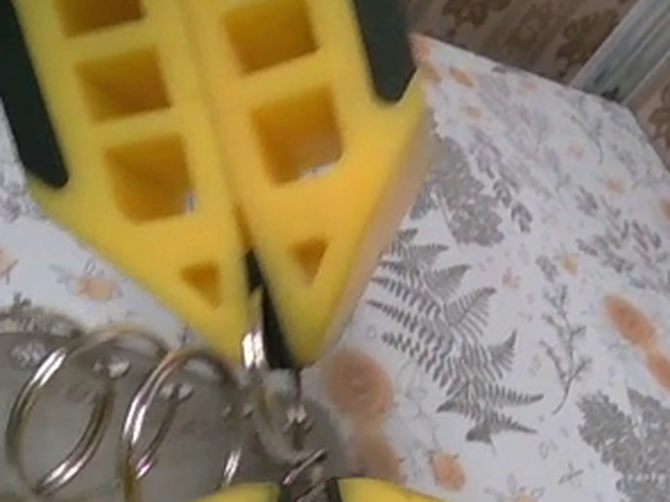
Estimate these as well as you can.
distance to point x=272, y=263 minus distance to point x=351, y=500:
0.024 m
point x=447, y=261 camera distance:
0.529 m
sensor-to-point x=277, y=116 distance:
0.107 m
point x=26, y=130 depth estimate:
0.107 m
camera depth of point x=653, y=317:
0.602 m
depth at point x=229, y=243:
0.109 m
